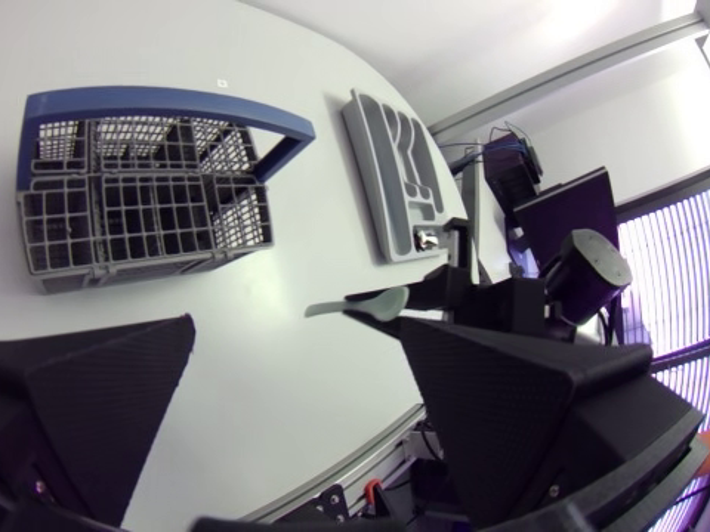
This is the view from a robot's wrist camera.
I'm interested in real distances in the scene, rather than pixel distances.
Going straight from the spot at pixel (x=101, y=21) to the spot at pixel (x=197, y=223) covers 0.394 m.
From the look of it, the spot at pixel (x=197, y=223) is 0.256 m from the camera.
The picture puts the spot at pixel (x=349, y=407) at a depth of 0.494 m.
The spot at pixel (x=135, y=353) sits 0.064 m from the camera.
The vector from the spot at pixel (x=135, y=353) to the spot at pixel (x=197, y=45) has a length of 0.551 m.
